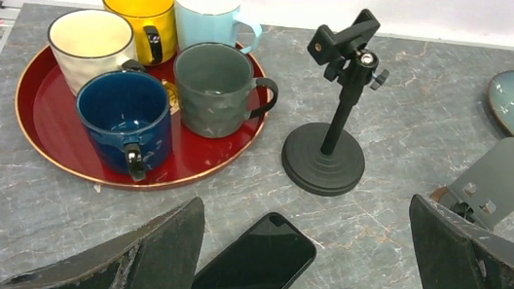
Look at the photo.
The red tray at pixel (51, 126) appears at a camera distance of 0.45 m.
The lateral shift required before the jaws line up with the red tray at pixel (51, 126) is 0.31 m left.
The lateral shift required before the jaws line up with the black phone at pixel (245, 278) is 0.07 m left.
The gap from the gripper tips to the phone stand at pixel (321, 155) is around 0.35 m.
The axial distance from the jaws to the black phone at pixel (245, 278) is 0.07 m.
